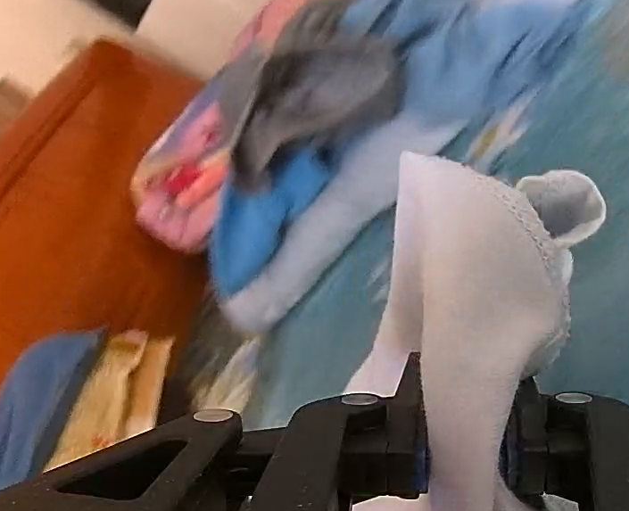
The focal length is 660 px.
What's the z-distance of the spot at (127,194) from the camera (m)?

It's about 1.494 meters away.

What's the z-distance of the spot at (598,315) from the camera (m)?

It's about 0.282 meters away.

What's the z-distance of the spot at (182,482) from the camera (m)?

It's about 0.075 meters away.

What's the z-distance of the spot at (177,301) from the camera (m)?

It's about 1.388 meters away.

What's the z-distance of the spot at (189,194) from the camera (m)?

It's about 1.382 meters away.

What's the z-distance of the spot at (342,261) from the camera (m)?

It's about 0.702 meters away.

